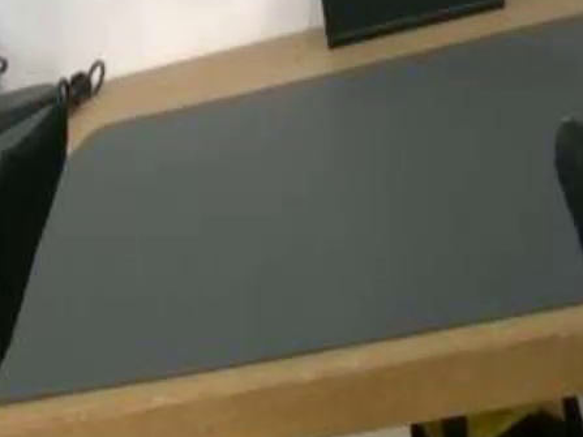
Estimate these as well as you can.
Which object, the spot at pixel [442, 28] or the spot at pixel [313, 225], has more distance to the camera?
The spot at pixel [442, 28]
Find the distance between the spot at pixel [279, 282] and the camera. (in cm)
32.0 cm
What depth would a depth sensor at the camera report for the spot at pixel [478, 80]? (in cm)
49.6 cm
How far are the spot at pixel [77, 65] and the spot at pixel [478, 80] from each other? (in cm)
60.1 cm
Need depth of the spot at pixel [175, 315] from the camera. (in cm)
31.6 cm
